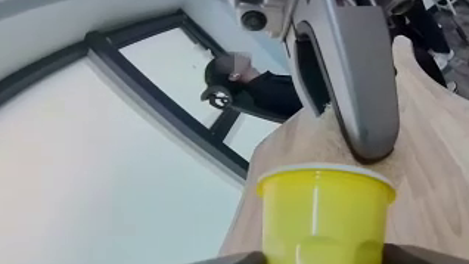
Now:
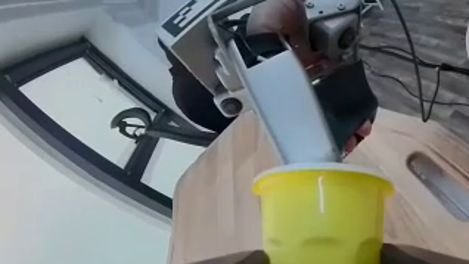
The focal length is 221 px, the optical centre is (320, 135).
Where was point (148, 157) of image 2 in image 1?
[230, 124]
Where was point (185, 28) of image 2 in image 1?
moved
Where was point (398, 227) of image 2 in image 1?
[466, 226]
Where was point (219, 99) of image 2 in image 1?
moved
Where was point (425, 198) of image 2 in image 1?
out of view
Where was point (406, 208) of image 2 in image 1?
out of view
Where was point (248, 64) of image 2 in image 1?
moved
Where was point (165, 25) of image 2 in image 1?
moved
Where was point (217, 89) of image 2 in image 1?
moved
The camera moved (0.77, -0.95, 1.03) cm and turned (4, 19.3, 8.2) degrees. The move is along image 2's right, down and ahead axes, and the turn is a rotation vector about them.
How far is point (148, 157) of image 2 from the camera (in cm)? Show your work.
Same point in image 1: (230, 124)
Lens distortion: too large to triangulate
Depth ≈ 111.8 cm
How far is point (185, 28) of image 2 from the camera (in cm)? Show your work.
Same point in image 1: it moved, so can't triangulate
Depth ≈ 12.2 cm
